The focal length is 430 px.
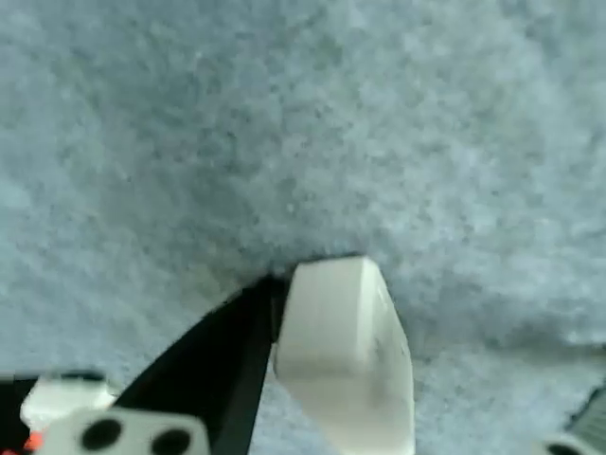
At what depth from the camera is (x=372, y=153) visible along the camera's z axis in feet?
0.239

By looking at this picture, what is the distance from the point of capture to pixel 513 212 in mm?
74

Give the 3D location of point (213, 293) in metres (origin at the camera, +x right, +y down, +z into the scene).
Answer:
(-0.025, 0.018, 0.118)

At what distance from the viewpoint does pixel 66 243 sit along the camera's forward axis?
11.8 centimetres

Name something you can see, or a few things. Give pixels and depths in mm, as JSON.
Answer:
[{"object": "white connector", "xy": [342, 350], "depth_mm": 86}]

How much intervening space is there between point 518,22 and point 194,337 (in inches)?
3.43

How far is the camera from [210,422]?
7.8 cm

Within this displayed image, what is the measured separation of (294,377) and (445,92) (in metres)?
0.063

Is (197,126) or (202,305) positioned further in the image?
(202,305)

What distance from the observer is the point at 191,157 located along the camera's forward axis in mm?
84

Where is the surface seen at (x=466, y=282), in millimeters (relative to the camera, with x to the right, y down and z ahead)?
(34, 11, 90)

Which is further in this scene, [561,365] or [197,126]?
[561,365]

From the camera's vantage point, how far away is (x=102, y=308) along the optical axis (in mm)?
142

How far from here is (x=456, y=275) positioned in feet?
0.292

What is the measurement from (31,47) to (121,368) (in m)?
0.141

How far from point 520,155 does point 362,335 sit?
44 millimetres

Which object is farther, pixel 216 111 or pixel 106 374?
pixel 106 374

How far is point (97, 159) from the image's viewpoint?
9.1 centimetres
